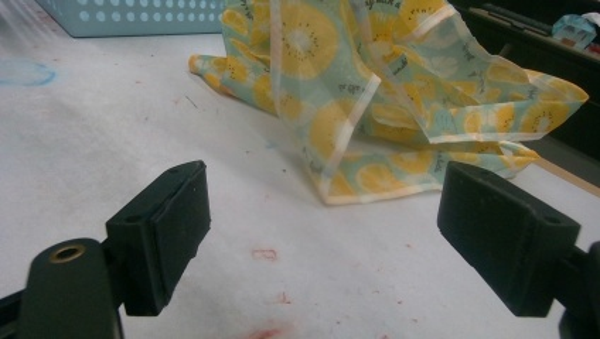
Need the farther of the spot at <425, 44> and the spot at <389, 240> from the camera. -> spot at <425, 44>
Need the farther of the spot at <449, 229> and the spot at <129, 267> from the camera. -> spot at <449, 229>
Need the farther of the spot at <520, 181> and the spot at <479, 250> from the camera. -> spot at <520, 181>
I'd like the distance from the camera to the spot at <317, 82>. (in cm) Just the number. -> 21.0
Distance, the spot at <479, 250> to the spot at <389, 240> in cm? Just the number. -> 13.0
